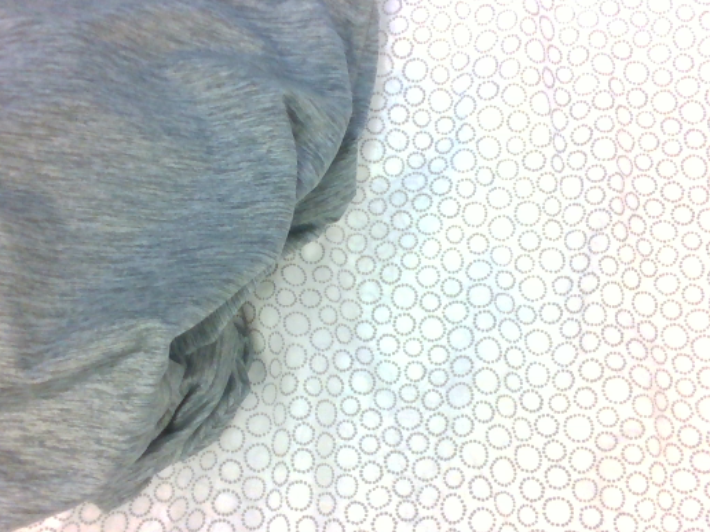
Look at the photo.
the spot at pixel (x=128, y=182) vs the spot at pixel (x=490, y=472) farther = spot at pixel (x=490, y=472)
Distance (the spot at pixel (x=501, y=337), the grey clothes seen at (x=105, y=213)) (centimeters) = 16.5
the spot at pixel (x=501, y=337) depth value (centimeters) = 34.2
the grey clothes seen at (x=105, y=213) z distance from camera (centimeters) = 27.4
